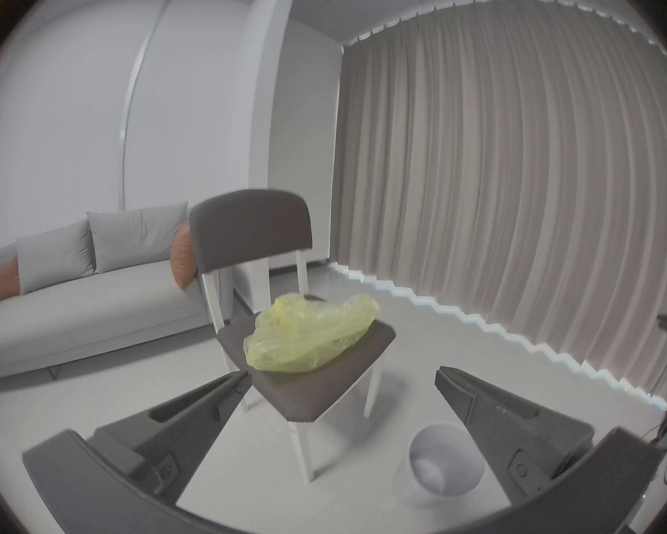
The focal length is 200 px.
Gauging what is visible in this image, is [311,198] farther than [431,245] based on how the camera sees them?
Yes

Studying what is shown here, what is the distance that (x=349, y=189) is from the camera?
2079mm

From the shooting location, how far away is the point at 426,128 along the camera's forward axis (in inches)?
53.73

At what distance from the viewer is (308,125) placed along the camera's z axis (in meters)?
1.840

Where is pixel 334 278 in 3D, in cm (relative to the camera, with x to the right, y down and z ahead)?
(1.0, 11.9, 208.4)

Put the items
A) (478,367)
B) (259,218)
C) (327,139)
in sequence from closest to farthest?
1. (259,218)
2. (478,367)
3. (327,139)

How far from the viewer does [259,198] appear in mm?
537

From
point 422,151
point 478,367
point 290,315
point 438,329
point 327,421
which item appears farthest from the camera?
point 422,151

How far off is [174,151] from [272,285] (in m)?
1.378

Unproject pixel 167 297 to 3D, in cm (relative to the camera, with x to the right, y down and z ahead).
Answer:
(-80.9, 14.1, 79.7)

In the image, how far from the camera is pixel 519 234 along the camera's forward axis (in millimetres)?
985

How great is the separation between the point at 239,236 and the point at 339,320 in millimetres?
344

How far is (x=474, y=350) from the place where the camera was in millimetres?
993

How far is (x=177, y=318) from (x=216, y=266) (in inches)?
26.75

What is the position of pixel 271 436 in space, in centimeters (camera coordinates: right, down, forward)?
(-22.8, 60.8, 56.3)

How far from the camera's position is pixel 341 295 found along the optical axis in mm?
1683

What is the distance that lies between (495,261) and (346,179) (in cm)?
163.6

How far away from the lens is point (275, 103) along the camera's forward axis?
1.546 m

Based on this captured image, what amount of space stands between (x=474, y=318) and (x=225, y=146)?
2.272 m

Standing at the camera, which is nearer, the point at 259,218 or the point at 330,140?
the point at 259,218

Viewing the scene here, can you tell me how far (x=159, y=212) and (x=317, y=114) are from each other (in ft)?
5.926

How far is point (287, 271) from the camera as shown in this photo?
2157 mm

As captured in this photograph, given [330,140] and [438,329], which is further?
[330,140]
